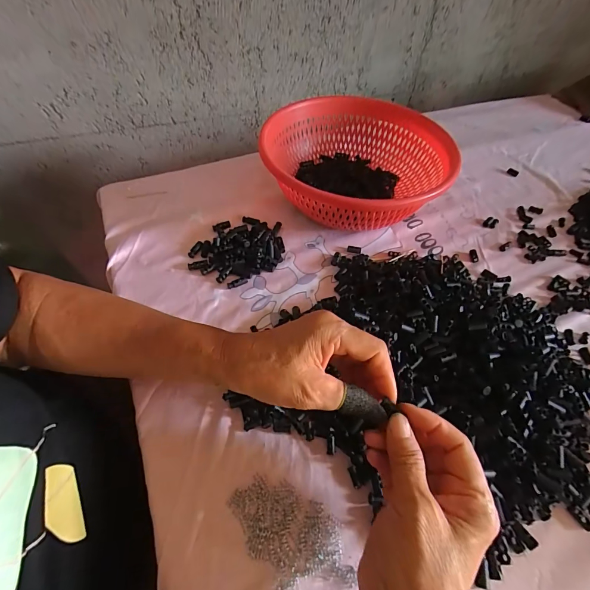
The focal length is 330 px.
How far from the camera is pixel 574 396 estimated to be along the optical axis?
313 mm

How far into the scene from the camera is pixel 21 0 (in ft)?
1.67

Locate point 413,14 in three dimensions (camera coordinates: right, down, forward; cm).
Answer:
(26.1, -61.8, 73.2)

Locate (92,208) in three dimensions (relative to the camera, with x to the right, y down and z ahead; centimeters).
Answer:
(-47.6, -20.3, 78.0)

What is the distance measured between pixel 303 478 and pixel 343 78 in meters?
0.85

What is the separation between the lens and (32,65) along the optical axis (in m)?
0.56

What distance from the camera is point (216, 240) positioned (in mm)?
423

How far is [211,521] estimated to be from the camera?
0.27 meters

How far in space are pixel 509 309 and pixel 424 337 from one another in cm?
12.4

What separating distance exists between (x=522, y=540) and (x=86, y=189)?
3.010 feet

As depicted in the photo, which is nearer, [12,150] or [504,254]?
[504,254]

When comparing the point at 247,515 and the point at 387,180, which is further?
the point at 387,180

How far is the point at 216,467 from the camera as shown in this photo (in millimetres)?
288

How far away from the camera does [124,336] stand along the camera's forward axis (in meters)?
0.27

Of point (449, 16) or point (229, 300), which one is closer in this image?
point (229, 300)

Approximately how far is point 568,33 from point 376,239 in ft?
3.38

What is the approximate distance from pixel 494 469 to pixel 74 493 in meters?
0.34

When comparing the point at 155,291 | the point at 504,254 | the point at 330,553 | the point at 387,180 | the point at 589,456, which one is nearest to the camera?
the point at 330,553

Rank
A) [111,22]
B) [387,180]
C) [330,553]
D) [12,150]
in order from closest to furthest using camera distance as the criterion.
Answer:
[330,553]
[387,180]
[111,22]
[12,150]

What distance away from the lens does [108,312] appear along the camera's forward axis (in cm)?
28.5

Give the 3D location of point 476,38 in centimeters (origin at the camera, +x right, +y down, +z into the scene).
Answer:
(45.4, -64.2, 83.1)

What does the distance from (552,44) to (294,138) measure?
962 mm

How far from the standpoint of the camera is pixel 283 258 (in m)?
0.43
